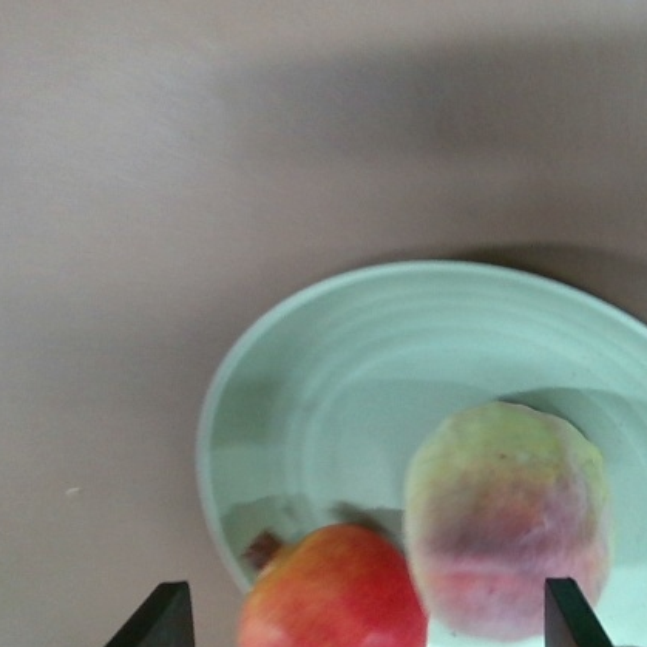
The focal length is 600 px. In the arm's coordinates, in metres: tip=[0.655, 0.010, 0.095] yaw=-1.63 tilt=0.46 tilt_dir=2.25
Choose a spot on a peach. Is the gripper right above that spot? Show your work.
Peach: at (505, 485)
Spot straight below the gripper: (425, 490)
Error right in the picture ≈ 0.028 m
Error up in the picture ≈ 0.009 m
Picture right, in the arm's axes = (cos(yaw), sin(yaw)) = (cos(-1.63), sin(-1.63)) = (-0.059, -0.998)
Picture up, in the arm's axes = (-sin(yaw), cos(yaw)) = (0.998, -0.059)
Move = error right · picture right + error up · picture up = 0.028 · (-0.059, -0.998) + 0.009 · (0.998, -0.059) = (0.007, -0.028) m
New position = tip + move = (0.655, 0.010) + (0.007, -0.028) = (0.662, -0.018) m
Distance to move = √(0.007² + (-0.028)²) = 0.029 m
Lined up (within 0.02 m)? 0.029 ≥ 0.02, so no
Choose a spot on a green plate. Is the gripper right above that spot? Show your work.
Green plate: at (328, 394)
Spot straight below the gripper: (425, 490)
Error right in the picture ≈ -0.056 m
Error up in the picture ≈ 0.009 m
Picture right, in the arm's axes = (cos(yaw), sin(yaw)) = (cos(-1.63), sin(-1.63)) = (-0.059, -0.998)
Picture up, in the arm's axes = (-sin(yaw), cos(yaw)) = (0.998, -0.059)
Move = error right · picture right + error up · picture up = -0.056 · (-0.059, -0.998) + 0.009 · (0.998, -0.059) = (0.012, 0.055) m
New position = tip + move = (0.655, 0.010) + (0.012, 0.055) = (0.667, 0.065) m
Distance to move = √(0.012² + 0.055²) = 0.056 m
Lined up (within 0.02 m)? 0.056 ≥ 0.02, so no
